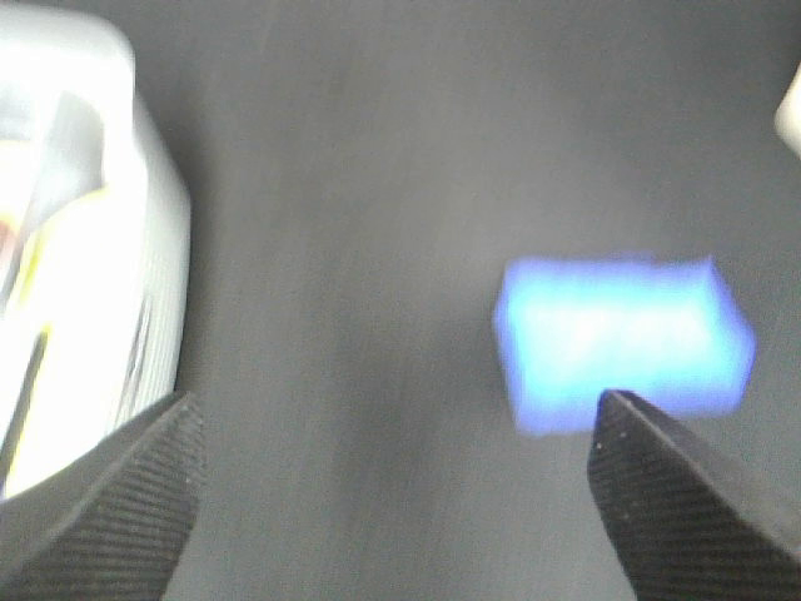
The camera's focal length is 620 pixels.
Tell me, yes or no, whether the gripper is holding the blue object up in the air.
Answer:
No, it's resting on the surface.
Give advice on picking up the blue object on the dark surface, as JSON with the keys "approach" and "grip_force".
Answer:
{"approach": "come down from above with the fingers open and close them on two opposite sides", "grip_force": "gentle"}
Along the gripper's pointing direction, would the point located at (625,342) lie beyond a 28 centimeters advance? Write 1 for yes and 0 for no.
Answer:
1
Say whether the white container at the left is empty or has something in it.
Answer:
The white container has something in it.
